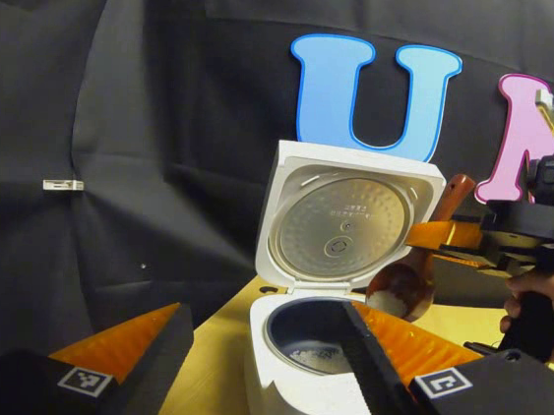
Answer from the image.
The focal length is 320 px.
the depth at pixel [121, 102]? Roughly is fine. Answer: approximately 25 inches
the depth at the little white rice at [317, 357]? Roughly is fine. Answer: approximately 18 inches
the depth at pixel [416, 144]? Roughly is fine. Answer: approximately 22 inches
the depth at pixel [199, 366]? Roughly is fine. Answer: approximately 18 inches
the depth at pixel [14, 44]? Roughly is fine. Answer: approximately 14 inches
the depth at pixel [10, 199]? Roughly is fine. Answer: approximately 18 inches
